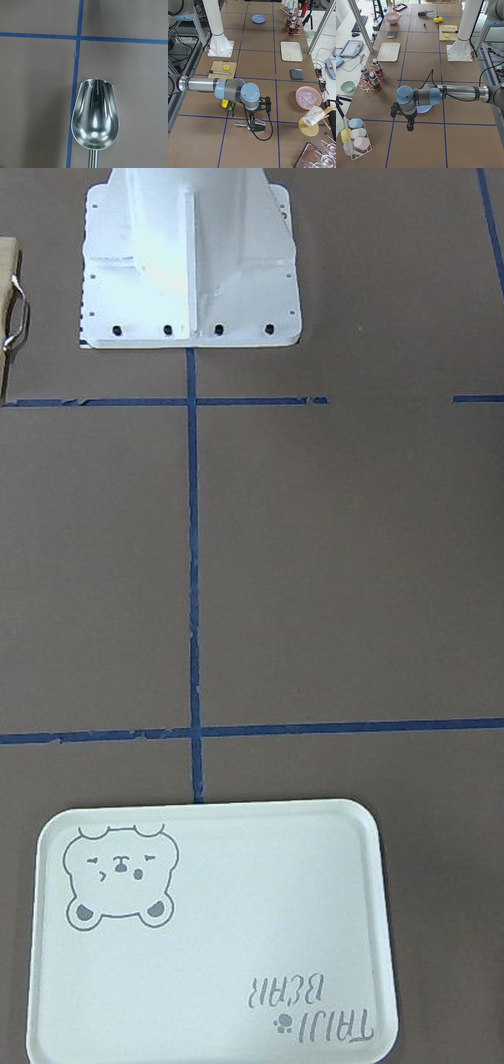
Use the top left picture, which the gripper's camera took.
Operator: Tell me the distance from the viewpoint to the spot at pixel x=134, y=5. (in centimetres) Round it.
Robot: about 38 cm
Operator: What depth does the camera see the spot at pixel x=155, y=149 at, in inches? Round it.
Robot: about 15 in
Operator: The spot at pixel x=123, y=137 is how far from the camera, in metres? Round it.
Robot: about 0.37 m
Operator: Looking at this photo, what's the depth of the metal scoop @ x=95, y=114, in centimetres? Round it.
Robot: about 35 cm
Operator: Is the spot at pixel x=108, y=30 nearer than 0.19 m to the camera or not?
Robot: no
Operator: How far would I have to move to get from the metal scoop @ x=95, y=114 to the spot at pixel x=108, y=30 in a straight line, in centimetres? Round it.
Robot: about 19 cm
